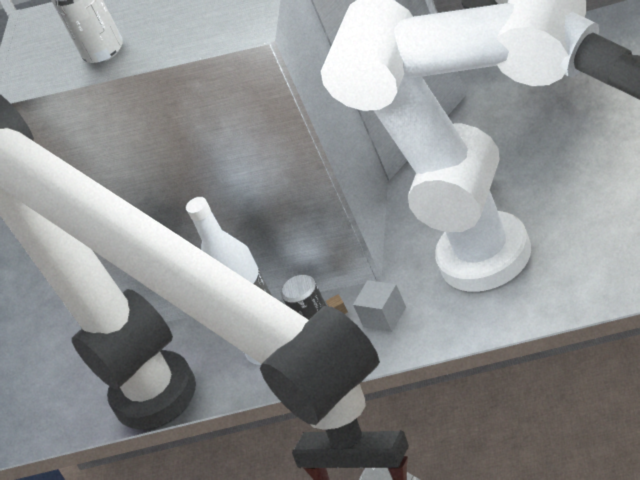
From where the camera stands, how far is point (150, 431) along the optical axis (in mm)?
3055

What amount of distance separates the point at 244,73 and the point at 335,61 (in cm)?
14.6

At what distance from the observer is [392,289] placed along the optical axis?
302.4 cm

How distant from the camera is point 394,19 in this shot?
2.81m

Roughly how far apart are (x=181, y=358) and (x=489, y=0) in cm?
74.9

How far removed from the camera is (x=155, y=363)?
3030mm

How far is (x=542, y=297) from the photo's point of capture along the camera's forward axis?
298.2 cm

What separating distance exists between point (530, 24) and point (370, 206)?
19.22 inches

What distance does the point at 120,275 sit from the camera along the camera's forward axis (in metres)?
3.15

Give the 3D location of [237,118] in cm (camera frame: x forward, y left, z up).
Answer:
(291.4, 11.7, 17.2)

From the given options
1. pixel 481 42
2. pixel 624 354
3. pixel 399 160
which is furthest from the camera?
pixel 624 354

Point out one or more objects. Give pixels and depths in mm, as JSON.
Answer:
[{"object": "cube", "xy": [379, 305], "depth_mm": 3009}]

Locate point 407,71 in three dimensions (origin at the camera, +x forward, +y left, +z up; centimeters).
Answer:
(281.3, -11.9, 23.0)

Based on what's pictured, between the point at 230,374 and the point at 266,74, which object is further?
the point at 230,374

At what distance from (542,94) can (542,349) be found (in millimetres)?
533

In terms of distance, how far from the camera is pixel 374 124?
321.2cm

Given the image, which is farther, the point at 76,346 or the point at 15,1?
the point at 15,1

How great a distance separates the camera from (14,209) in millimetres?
2871
